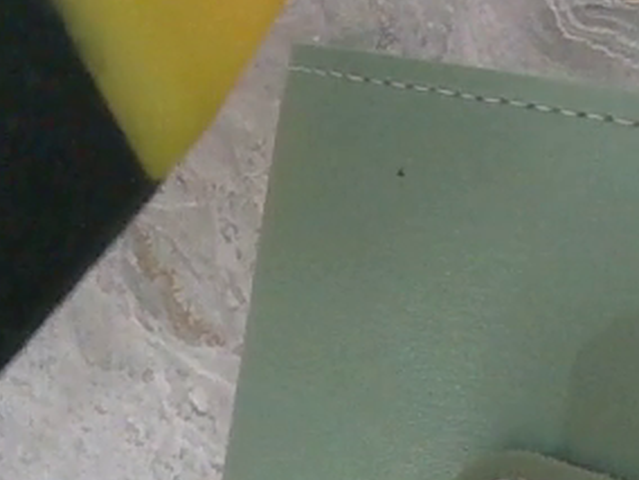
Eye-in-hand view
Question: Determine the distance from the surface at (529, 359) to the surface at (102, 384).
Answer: 13.6 cm.

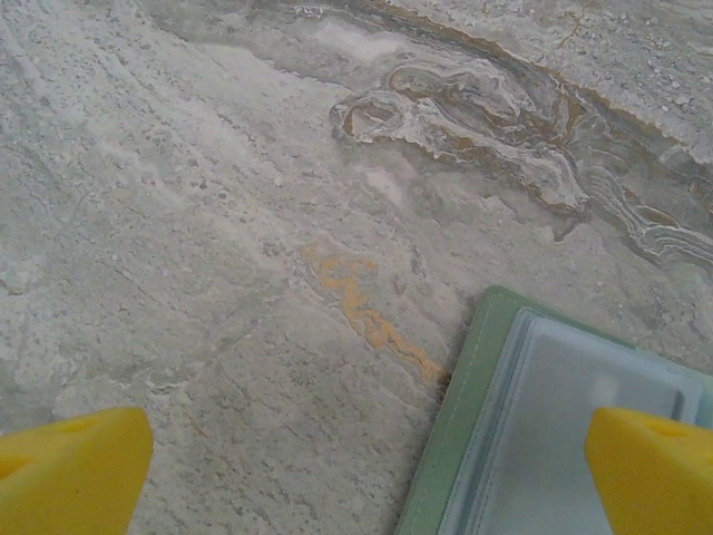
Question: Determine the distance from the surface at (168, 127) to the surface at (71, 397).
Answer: 10.2 cm.

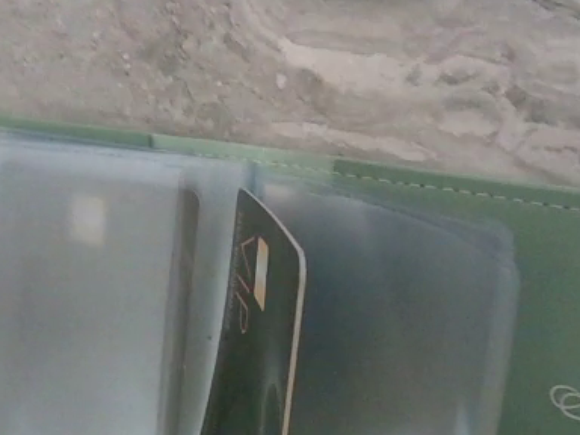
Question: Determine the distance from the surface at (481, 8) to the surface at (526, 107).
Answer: 2.0 cm.

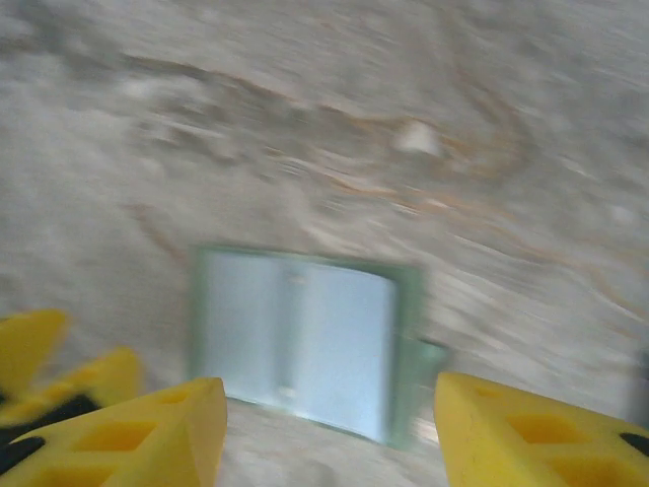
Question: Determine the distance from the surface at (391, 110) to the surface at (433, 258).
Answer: 8.7 cm.

